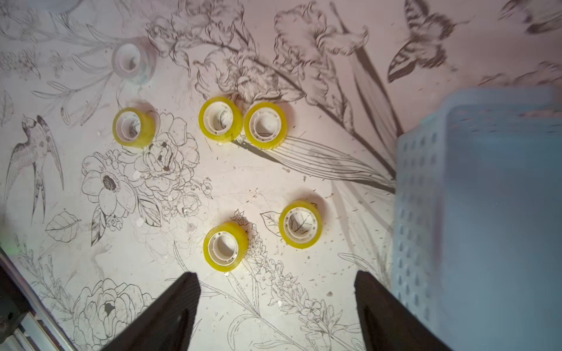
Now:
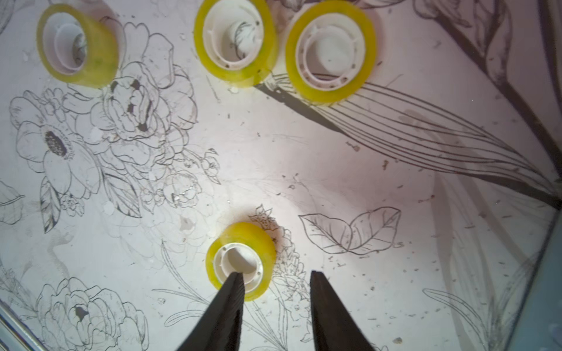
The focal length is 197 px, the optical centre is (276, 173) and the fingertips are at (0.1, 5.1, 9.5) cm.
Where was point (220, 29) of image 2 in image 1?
[212, 115]
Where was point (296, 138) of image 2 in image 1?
[255, 167]
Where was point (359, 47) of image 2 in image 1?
[279, 121]
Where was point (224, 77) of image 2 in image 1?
[214, 138]
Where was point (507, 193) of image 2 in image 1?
[369, 188]
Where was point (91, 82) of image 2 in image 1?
[139, 145]
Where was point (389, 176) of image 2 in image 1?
[307, 185]
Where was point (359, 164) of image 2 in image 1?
[290, 179]
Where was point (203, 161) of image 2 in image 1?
[202, 185]
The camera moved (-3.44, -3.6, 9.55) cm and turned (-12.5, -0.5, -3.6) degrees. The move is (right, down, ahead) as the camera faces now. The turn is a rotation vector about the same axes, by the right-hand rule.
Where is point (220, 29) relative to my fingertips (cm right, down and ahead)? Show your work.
In image 1: (212, 115)
Lens distortion: small
With the camera's turn undone = (212, 115) rotated by (12.5, 0.5, 3.6) degrees = (213, 60)
Parallax in y = 60 - 29 = 31 px
Pixels from centre = 60 - 173 = -113 px
Depth = (focal length · move down - pixels from centre · move ahead) / parallax = (197 · (-3.6) - (-113) · 9.55) / 31 = (-709.2 - (-1079.15)) / 31 = 369.95 / 31 = 11.9 cm
Right of the camera ≈ -3.4 cm
Down from the camera ≈ -8.0 cm
From the fingertips = (right, down, depth) - fingertips = (-3.4, -8.0, 11.9) - (0.1, 5.1, 9.5) = (-3.5, -13.1, 2.4) cm
Is that point where the fingertips would close? no
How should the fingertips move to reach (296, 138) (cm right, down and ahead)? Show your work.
In image 1: (255, 167)
Lens distortion: small
With the camera's turn undone = (255, 167) rotated by (12.5, 0.5, 3.6) degrees = (258, 122)
Parallax in x = 258 - 296 = -38 px
Pixels from centre = 258 - 276 = -18 px
Depth = (focal length · move right - pixels from centre · move ahead) / parallax = (197 · (-3.44) - (-18) · 9.55) / (-38) = (-677.68 - (-171.9)) / (-38) = -505.78 / (-38) = 13.3 cm
Right of the camera ≈ 1.4 cm
Down from the camera ≈ -2.2 cm
From the fingertips = (right, down, depth) - fingertips = (1.4, -2.2, 13.3) - (0.1, 5.1, 9.5) = (1.3, -7.3, 3.8) cm
Is that point where the fingertips would close? no
